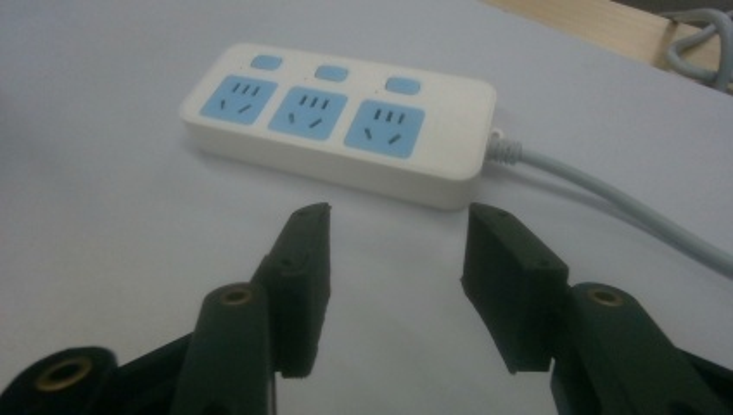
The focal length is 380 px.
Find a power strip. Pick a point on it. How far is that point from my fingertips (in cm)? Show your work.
Where the fingertips would meet: at (395, 229), depth: about 11.2 cm
Power strip: at (376, 127), depth: about 19.2 cm
Ahead = object depth - fingertip depth = 19.2 - 11.2 = 8.0 cm
Right of the fingertips: about -0.4 cm
Down from the fingertips: about -4.7 cm
Straight-line distance = sqrt(ahead^2 + right^2 + down^2) = sqrt(8.0^2 + (-0.4)^2 + (-4.7)^2) = 9.3 cm
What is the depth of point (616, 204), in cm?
18.9
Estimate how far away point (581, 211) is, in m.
0.194
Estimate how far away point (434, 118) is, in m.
0.193
